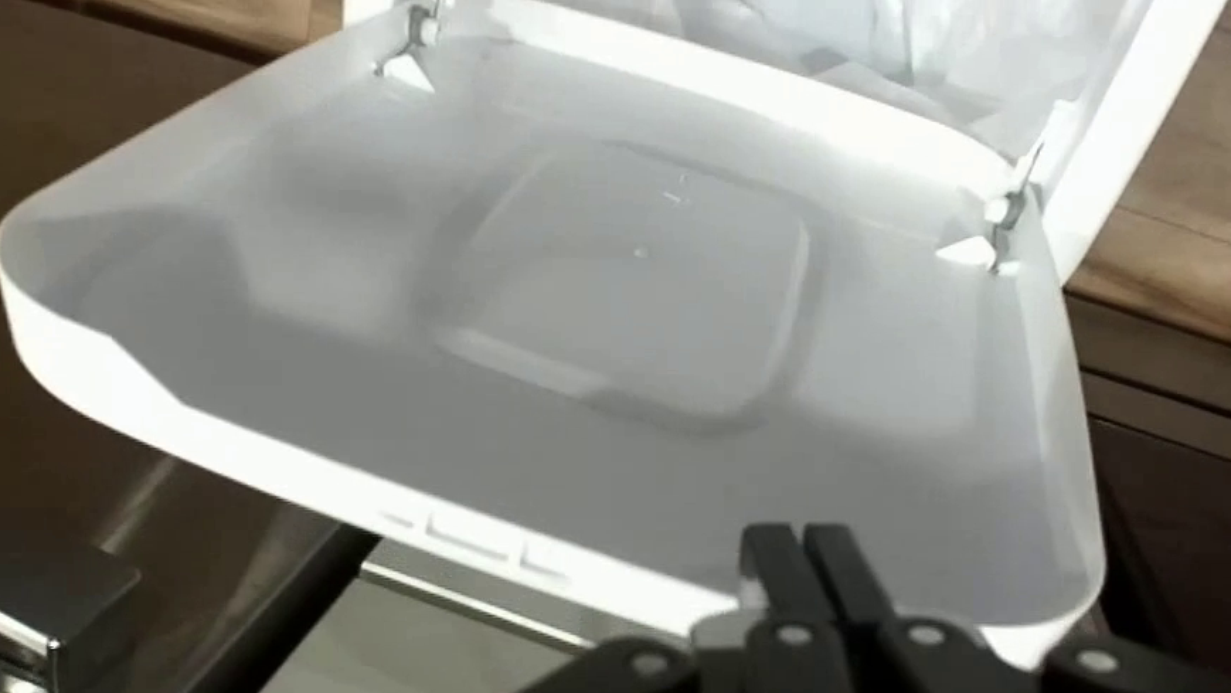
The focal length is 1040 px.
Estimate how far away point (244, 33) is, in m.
1.014
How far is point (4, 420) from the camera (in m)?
0.385
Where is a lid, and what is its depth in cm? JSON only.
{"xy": [570, 295], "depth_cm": 31.1}
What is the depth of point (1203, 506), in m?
0.595
